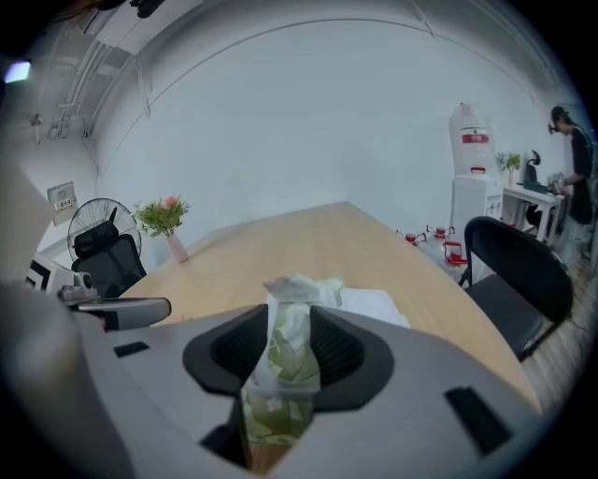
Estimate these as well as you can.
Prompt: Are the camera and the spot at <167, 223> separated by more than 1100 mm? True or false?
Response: False

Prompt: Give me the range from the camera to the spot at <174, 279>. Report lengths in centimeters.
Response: Approx. 38.4 cm

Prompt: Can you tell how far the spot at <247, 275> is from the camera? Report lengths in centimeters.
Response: Approx. 32.4 cm

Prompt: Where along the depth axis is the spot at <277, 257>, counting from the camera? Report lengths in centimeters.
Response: Approx. 37.2 cm

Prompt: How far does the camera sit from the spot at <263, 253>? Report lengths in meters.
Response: Approx. 0.420 m

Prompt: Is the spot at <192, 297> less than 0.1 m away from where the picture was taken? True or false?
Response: False

